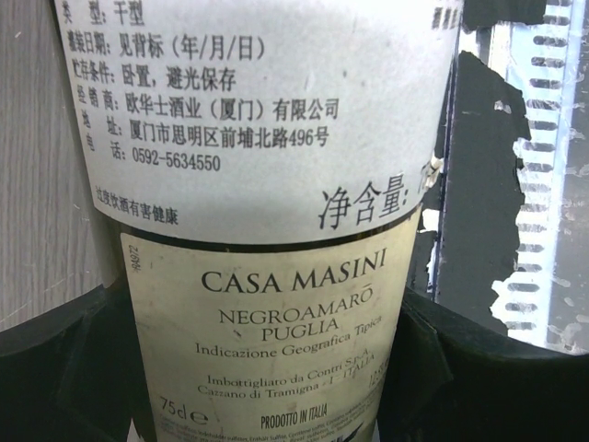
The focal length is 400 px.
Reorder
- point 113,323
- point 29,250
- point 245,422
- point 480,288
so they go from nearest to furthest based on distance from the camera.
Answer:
point 245,422 → point 113,323 → point 29,250 → point 480,288

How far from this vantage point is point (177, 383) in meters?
0.074

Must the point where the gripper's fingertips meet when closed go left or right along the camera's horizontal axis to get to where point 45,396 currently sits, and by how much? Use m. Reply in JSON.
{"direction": "left", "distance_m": 0.030}

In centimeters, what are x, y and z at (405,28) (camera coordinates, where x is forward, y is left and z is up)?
(5.2, -1.4, 2.5)

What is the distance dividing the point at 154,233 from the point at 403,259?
0.150ft

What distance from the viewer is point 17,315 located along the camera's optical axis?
0.637ft

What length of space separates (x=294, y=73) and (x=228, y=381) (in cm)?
5.3

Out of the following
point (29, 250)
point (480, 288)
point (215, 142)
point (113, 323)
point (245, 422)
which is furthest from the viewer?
point (480, 288)

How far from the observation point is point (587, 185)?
0.228 meters

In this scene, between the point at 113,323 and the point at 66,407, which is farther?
the point at 113,323

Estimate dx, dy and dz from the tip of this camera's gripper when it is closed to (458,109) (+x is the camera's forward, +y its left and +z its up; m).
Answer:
(0.068, -0.101, 0.078)

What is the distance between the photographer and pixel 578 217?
0.749 feet

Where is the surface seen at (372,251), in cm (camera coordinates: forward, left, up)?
(6.7, -1.3, -0.5)

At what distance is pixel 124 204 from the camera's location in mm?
61

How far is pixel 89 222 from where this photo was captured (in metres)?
0.197

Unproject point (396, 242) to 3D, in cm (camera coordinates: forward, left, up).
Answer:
(7.1, -1.8, -0.4)

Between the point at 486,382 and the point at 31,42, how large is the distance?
23.4 cm

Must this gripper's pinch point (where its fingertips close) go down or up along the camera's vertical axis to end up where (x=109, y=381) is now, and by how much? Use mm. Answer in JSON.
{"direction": "down", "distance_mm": 22}

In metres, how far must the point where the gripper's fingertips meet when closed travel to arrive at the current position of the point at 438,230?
0.117

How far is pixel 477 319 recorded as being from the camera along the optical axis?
0.224 m

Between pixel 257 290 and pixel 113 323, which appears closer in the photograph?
pixel 257 290

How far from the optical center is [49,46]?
0.189m

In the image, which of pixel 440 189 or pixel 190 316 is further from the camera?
pixel 440 189

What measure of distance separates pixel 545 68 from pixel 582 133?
0.040 metres

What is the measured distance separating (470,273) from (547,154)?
2.99 inches

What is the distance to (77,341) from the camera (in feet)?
0.263

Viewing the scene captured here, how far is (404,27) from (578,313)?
0.791 ft
